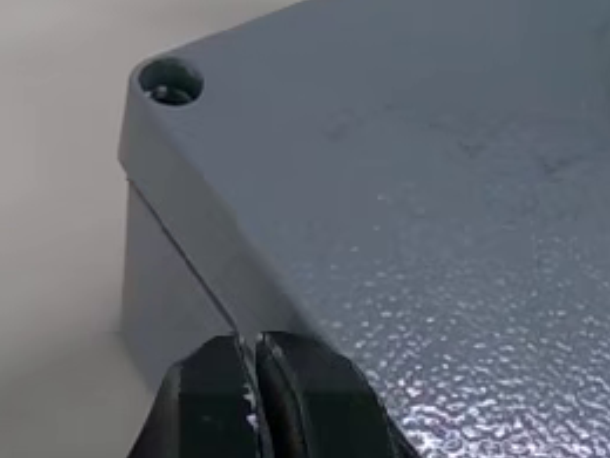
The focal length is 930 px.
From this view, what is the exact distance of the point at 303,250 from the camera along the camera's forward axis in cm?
10.9

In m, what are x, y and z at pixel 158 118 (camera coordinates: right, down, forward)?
(-0.019, -0.014, 0.119)

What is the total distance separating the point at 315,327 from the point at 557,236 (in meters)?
0.037

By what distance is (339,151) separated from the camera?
0.121 m

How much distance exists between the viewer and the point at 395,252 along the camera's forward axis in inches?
4.44

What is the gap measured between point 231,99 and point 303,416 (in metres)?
0.055

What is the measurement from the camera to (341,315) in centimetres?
10.4

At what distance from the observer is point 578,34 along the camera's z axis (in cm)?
14.2

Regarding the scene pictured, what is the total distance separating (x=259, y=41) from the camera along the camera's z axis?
0.128 meters

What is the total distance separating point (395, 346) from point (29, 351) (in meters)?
0.068

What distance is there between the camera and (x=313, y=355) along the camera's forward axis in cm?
9.4

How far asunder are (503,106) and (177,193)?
0.047m

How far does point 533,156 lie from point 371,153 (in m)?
0.022

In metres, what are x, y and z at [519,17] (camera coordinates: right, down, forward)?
(0.030, -0.030, 0.142)

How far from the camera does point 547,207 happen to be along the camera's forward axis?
124 millimetres

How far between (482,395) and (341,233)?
0.025 meters

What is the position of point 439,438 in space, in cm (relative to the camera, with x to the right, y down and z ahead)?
(1.4, 2.2, 9.9)

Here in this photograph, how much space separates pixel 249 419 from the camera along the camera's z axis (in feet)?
0.261
